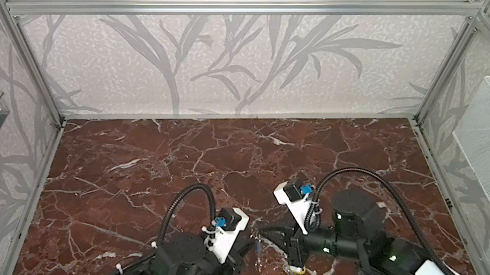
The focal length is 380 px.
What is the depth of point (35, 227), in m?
0.988
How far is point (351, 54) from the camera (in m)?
1.114
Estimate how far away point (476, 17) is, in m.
0.977
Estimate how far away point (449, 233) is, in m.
0.980
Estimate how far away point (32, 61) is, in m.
1.071
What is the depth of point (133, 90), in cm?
120.4
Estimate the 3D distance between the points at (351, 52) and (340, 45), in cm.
4.2
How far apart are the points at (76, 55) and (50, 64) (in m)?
0.090
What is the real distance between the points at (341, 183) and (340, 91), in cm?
31.8
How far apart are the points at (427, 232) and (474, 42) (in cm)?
52.6
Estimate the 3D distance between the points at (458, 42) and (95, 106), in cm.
108.7
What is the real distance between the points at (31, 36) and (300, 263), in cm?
90.8
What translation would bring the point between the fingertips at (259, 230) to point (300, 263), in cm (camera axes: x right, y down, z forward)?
6.3, 4.0, -8.3
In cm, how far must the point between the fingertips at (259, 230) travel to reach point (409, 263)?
27.2
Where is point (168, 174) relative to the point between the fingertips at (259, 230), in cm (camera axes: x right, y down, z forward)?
-22.8, -8.8, 35.4
